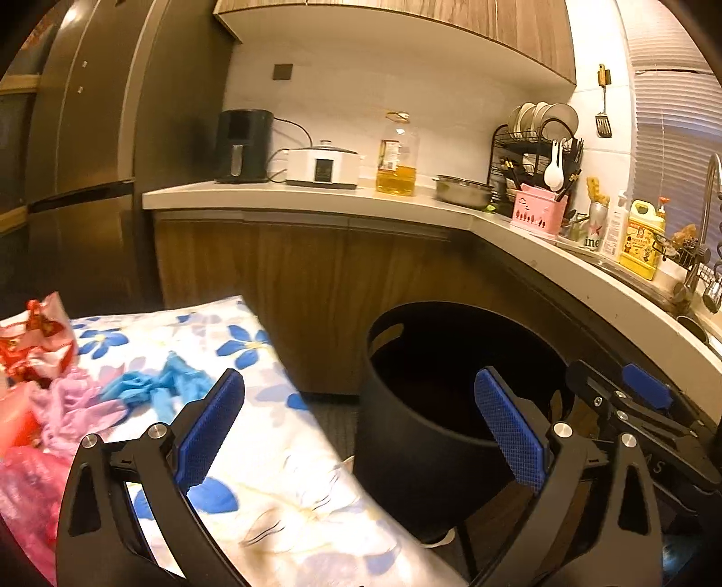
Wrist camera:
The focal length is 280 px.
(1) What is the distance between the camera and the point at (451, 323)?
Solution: It's 0.355 metres away.
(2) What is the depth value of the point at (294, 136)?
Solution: Somewhere near 1.089 metres.
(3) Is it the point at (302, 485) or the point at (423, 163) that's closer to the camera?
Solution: Closer: the point at (302, 485)
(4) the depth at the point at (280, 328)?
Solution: Somewhere near 0.856 metres.
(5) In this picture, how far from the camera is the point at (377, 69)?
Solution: The point at (377, 69) sits about 0.976 metres away.
